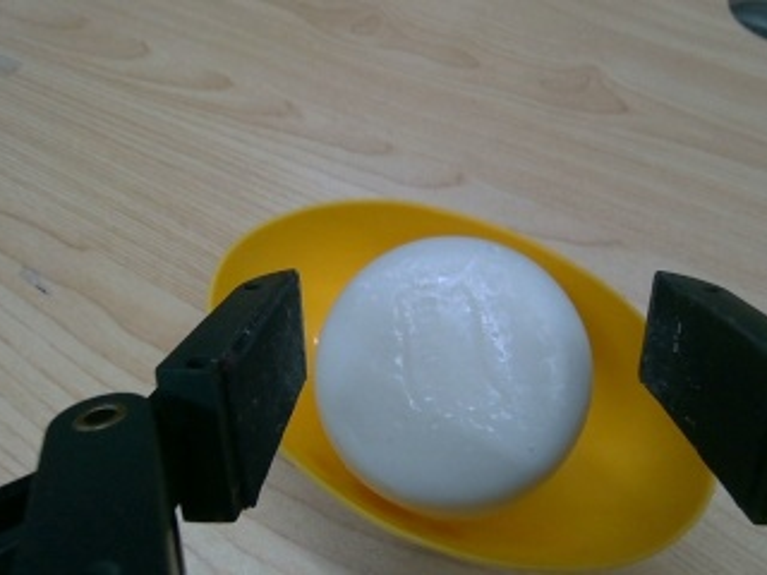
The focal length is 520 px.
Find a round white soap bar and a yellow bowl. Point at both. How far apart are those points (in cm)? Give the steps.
Round white soap bar: pixel (454, 374), depth ≈ 11.4 cm
Yellow bowl: pixel (624, 497), depth ≈ 12.0 cm
Difference across the image ≈ 4.9 cm
Depth difference = 12.0 - 11.4 = 0.6 cm
Straight-line distance = √(difference across the image² + depth difference²) = √(4.9² + 0.6²) = 4.9 cm
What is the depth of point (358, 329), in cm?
12.0
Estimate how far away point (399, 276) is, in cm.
12.4
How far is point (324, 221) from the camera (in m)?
0.143
